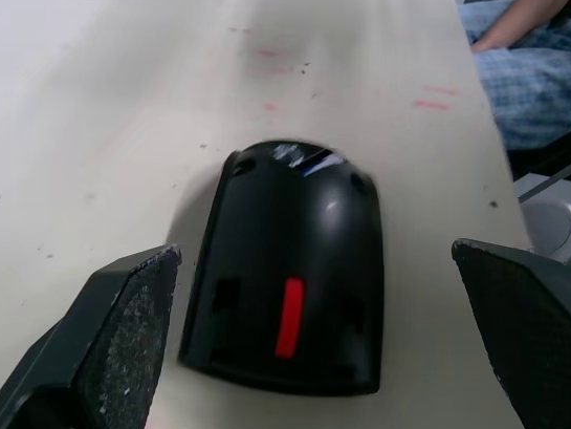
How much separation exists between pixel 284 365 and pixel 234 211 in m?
0.051

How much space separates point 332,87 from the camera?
0.751 feet

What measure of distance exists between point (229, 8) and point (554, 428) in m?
0.280

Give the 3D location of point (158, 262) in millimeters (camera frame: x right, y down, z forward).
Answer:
(-26, 10, 85)

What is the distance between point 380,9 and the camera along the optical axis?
0.305 m

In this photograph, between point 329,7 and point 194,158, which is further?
point 329,7

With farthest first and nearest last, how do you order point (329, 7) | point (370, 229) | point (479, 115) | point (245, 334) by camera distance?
point (329, 7)
point (479, 115)
point (370, 229)
point (245, 334)

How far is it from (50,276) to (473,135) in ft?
0.668

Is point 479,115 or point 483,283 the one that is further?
point 479,115

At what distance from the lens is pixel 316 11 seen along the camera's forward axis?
11.40 inches

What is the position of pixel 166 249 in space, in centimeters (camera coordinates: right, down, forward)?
(-2.7, 0.8, 9.2)

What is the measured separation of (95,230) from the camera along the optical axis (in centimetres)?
14.7

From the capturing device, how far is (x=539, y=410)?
0.233ft

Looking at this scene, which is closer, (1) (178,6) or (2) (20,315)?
(2) (20,315)

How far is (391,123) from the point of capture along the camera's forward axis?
0.214 m

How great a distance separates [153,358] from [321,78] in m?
0.191

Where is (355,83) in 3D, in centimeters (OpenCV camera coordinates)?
(4.0, -7.4, 23.4)

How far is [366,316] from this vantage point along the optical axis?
0.399 feet

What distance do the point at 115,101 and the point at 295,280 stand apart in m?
0.137

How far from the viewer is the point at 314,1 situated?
0.298 meters

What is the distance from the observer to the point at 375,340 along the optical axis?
122 millimetres

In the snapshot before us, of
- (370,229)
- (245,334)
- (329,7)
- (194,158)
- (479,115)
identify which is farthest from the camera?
(329,7)

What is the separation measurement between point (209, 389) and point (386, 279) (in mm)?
73
